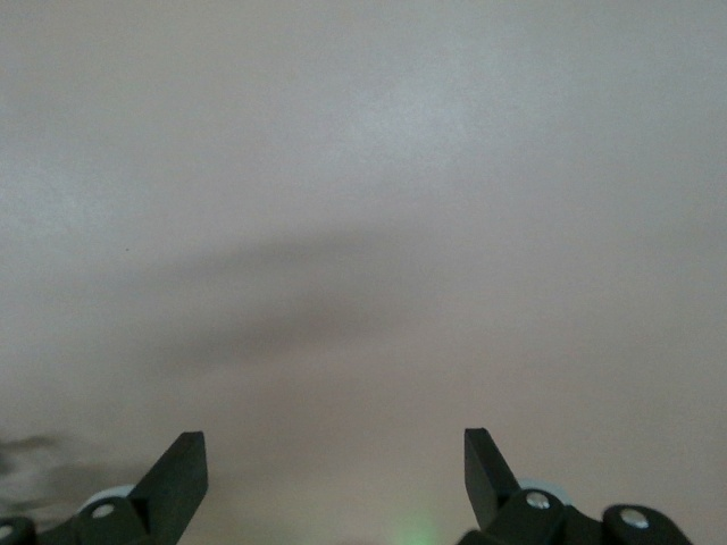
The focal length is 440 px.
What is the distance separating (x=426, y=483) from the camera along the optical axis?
629 millimetres

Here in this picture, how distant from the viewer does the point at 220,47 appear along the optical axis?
1.652ft

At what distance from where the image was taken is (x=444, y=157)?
0.53 m

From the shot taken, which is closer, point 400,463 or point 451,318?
point 451,318

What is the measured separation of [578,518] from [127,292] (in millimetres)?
583

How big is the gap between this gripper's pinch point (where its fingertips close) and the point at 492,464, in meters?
0.06

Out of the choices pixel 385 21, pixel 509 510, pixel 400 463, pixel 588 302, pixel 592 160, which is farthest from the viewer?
pixel 400 463

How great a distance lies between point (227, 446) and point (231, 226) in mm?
309

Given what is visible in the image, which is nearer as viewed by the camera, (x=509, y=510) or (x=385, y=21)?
(x=509, y=510)

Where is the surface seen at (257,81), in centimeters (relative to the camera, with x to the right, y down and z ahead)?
(-12.7, -22.6, 51.2)

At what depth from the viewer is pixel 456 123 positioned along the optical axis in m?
0.53

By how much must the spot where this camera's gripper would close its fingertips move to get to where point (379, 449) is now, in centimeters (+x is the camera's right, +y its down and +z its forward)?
(3.0, 18.6, 45.3)

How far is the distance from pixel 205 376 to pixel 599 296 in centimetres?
53.5

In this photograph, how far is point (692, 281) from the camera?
572 mm

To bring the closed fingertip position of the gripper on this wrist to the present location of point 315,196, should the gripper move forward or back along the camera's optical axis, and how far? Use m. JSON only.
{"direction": "forward", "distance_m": 0.378}

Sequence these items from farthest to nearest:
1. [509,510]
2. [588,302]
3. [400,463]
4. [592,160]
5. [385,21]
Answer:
[400,463], [588,302], [592,160], [385,21], [509,510]

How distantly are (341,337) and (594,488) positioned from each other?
1.431 ft

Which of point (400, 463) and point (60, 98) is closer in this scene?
point (60, 98)

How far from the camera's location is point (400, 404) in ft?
1.98

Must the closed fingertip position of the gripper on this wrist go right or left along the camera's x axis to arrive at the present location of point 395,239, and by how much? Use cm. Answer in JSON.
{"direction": "right", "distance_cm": 4.8}

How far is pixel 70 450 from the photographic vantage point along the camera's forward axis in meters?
0.61

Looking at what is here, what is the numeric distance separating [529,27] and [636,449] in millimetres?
584

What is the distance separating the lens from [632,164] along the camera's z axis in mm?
539

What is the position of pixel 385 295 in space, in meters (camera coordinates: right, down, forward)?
(0.025, 0.028, 0.570)

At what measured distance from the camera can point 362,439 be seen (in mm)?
613

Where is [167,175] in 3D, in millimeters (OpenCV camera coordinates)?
(-242, -121, 533)

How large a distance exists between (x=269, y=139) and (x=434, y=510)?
563 mm
